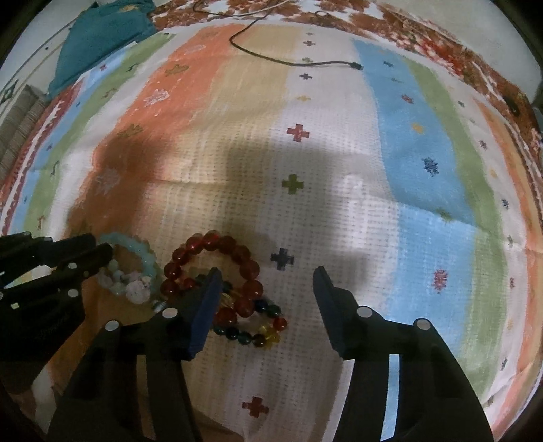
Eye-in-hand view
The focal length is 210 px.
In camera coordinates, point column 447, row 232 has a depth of 0.139 metres.
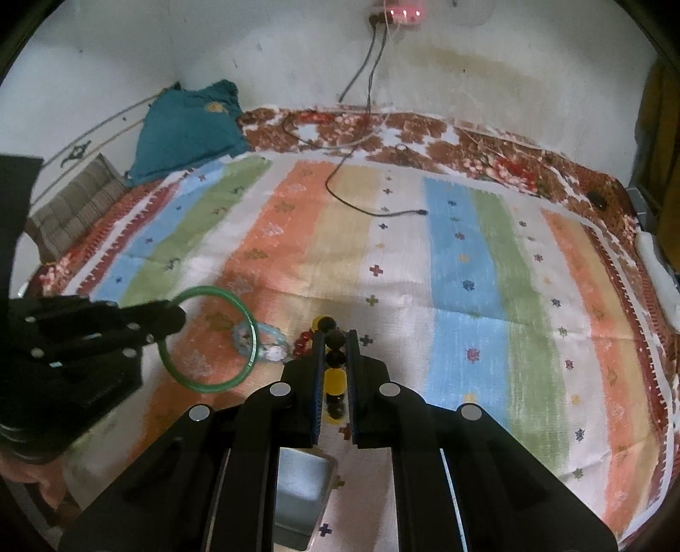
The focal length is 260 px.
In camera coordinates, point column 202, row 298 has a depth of 0.340 metres.
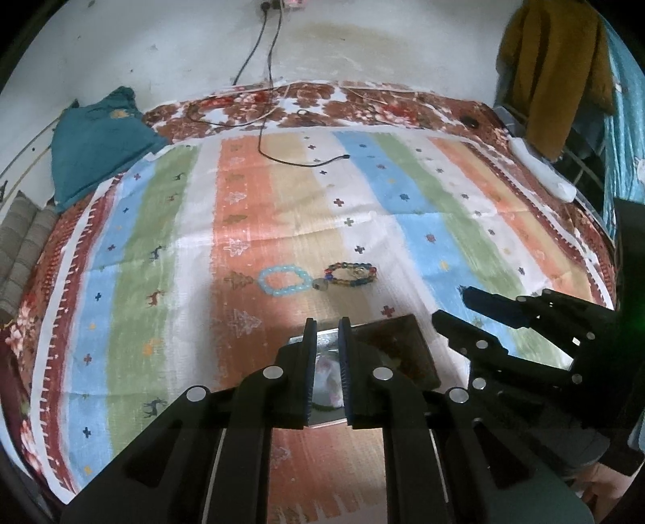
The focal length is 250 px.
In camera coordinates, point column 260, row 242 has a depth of 0.380 metres.
